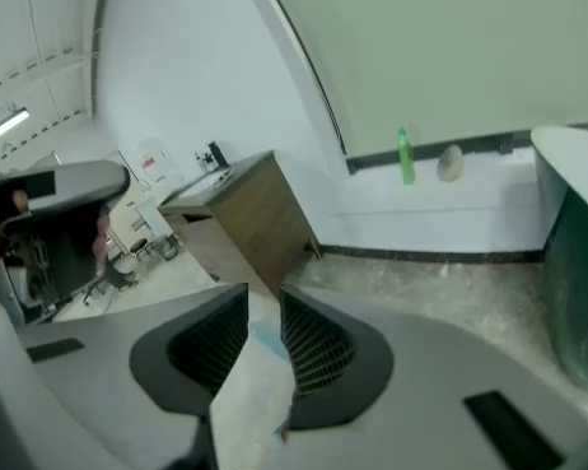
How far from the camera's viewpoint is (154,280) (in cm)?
193.5

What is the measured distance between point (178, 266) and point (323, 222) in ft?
5.83

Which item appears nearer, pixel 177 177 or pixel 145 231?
pixel 177 177

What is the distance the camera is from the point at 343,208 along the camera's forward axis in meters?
1.00

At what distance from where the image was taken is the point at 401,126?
73.5 cm

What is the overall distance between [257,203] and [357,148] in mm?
576

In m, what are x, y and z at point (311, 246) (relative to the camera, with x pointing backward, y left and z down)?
(-1.278, -0.112, 0.075)

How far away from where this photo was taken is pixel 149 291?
1806mm

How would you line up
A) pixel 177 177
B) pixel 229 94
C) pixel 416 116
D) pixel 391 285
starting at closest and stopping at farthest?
1. pixel 416 116
2. pixel 229 94
3. pixel 391 285
4. pixel 177 177

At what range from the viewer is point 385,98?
2.232 ft

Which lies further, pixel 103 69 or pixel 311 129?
pixel 103 69

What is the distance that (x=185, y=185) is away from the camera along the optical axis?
118.9cm

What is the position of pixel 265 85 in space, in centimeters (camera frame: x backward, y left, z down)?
(-68.9, 11.0, -65.4)

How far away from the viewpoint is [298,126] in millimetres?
777

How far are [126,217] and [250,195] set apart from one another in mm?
3388

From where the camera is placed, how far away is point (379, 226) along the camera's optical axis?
38.07 inches

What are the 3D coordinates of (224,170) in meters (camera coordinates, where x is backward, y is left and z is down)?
(-1.036, 0.405, -0.375)

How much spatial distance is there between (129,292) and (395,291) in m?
2.75

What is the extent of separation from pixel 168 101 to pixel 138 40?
594 mm

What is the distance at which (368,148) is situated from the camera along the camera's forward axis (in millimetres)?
884

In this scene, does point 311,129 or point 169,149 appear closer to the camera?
point 311,129

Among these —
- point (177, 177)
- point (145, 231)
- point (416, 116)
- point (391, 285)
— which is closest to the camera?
point (416, 116)

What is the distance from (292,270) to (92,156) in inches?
169.72
